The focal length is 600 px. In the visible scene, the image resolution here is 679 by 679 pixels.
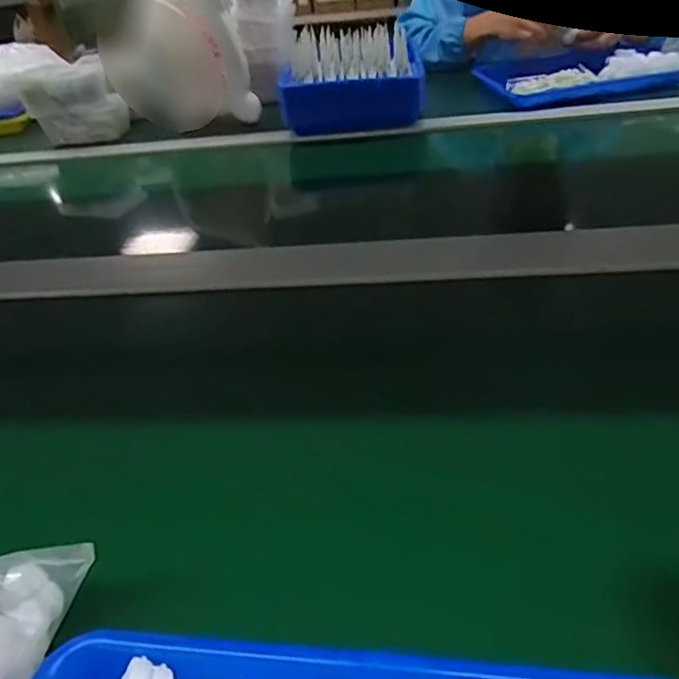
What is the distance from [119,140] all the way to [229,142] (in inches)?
9.78

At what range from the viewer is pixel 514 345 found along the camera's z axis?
0.758 meters

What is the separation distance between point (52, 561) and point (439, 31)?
1.302 m

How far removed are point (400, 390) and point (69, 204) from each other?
2.670ft

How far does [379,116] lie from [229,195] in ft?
1.144

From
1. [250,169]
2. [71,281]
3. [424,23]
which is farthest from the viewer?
[424,23]

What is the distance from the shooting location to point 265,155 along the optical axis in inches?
43.09

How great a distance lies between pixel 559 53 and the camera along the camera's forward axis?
1163mm

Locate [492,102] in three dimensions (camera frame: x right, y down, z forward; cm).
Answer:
(30.5, -47.3, 118.7)

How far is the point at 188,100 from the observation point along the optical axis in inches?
44.09

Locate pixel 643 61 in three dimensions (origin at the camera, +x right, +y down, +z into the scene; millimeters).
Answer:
(539, -493, 1056)

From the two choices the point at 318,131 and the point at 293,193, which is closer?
the point at 318,131

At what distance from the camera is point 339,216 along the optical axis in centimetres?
119.9

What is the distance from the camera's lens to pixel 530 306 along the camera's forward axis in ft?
2.448

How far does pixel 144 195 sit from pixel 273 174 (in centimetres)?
31.3

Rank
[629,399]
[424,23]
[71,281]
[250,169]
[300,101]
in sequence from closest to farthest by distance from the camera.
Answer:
[629,399] → [71,281] → [300,101] → [250,169] → [424,23]

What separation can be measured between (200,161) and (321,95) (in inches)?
10.86

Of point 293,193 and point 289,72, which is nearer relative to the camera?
point 289,72

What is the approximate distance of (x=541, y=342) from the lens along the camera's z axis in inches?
29.42

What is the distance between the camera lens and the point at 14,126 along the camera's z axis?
1290 millimetres

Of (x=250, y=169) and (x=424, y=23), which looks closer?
(x=250, y=169)

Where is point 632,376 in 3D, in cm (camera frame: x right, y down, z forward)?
(34.9, 4.4, 71.0)

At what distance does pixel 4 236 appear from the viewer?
4.713 feet
